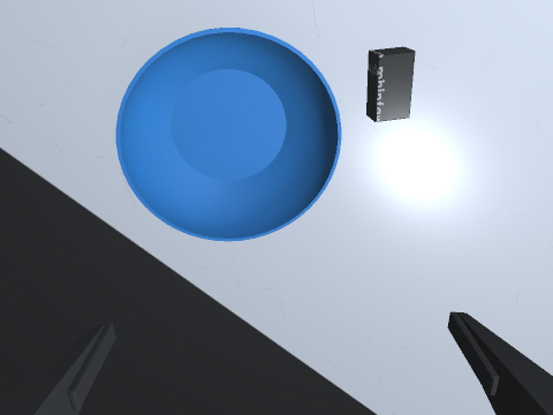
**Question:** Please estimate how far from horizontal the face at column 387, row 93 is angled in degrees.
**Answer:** about 0°

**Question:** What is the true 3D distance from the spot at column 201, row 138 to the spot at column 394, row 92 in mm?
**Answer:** about 151 mm

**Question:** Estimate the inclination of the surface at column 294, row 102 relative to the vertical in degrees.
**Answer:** about 51°

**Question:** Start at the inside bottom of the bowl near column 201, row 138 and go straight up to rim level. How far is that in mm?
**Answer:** about 42 mm

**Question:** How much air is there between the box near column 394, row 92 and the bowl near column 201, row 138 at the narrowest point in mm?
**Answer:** about 42 mm

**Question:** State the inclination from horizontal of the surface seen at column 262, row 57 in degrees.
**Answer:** about 45°

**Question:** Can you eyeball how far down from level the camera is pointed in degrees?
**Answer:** about 59°

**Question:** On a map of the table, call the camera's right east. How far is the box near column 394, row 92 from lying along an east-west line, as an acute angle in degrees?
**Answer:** about 86°

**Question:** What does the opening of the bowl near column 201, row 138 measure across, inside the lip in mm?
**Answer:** about 147 mm

